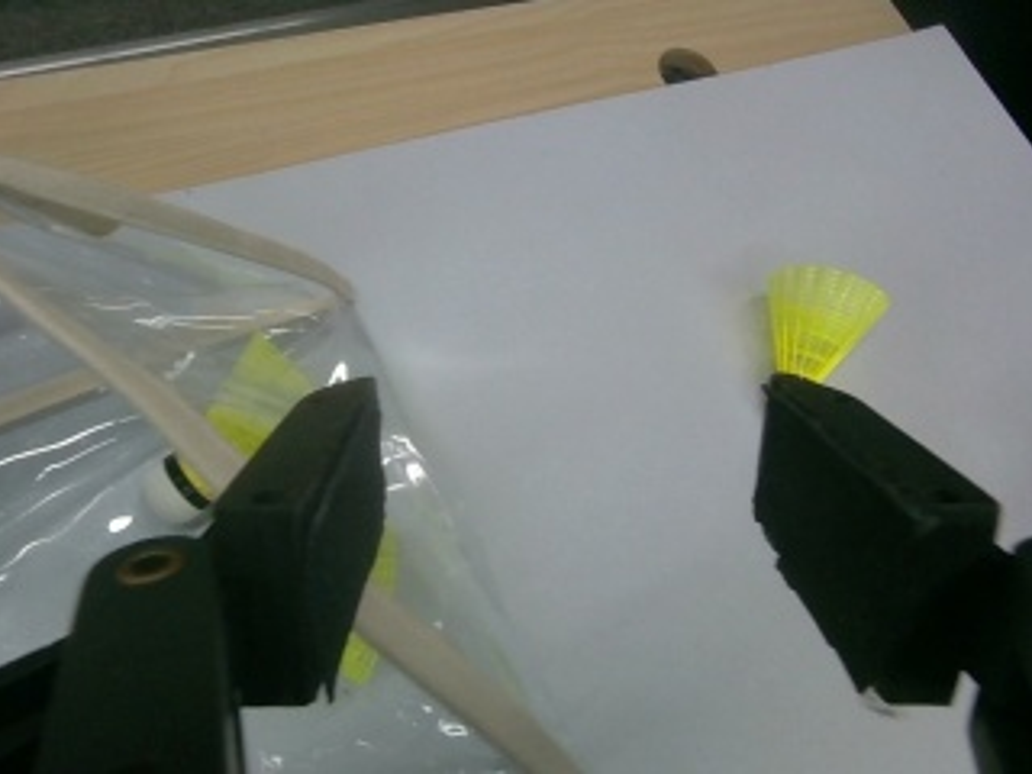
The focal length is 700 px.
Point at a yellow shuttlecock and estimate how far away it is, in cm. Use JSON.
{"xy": [827, 304], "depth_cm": 36.9}
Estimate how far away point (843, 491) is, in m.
0.079
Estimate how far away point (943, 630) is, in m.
0.071
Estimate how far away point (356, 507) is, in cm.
8.3
